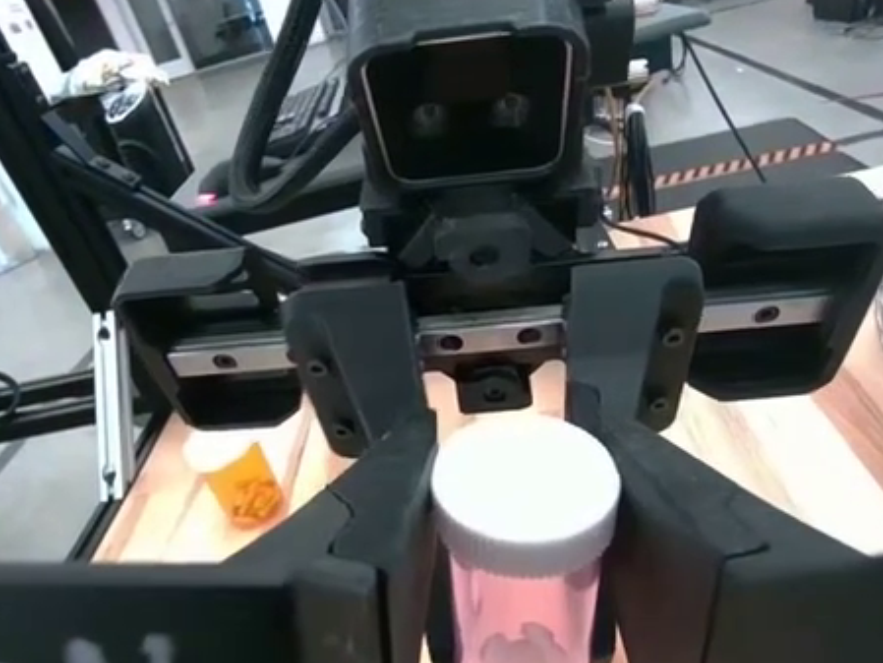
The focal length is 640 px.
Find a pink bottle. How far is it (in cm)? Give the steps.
Position in the image: (524, 479)
Opposite edges: (447, 545), (606, 545)
Span in the image = 606 − 447 = 159 px
Real span ≈ 2.1 cm
Depth = focal length × real span / span in the image = 640 × 2.1 / 159 = 8.5 cm
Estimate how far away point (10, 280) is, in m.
3.33
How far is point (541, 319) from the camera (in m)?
0.16
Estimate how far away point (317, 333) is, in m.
0.14
